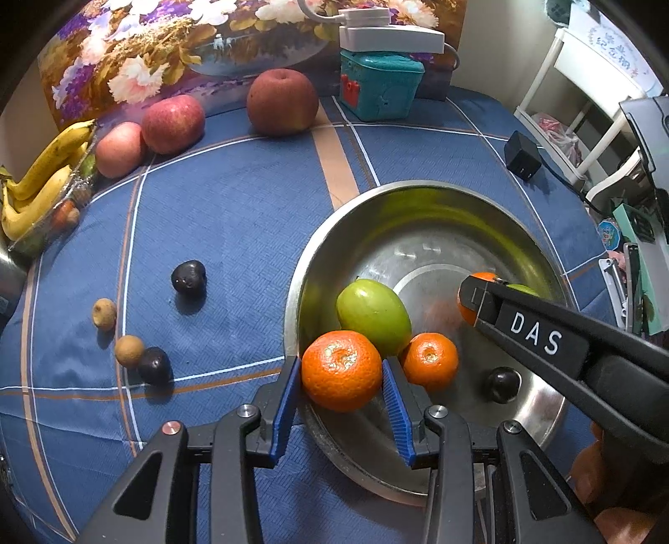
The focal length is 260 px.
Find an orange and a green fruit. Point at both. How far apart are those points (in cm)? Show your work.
Orange: pixel (341, 370), depth ~ 10.6 cm
Green fruit: pixel (373, 312), depth ~ 14.1 cm
Gap in the image plane ~ 2.9 cm
Depth gap = 14.1 - 10.6 = 3.5 cm
Total distance = sqrt(gap in the image plane**2 + depth gap**2) = sqrt(2.9**2 + 3.5**2) = 4.5 cm
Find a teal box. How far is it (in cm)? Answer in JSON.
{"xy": [379, 90], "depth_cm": 21.3}
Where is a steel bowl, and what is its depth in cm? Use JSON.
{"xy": [402, 197], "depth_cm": 18.1}
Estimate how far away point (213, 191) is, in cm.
20.2
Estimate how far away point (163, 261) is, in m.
0.177
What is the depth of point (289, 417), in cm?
8.5
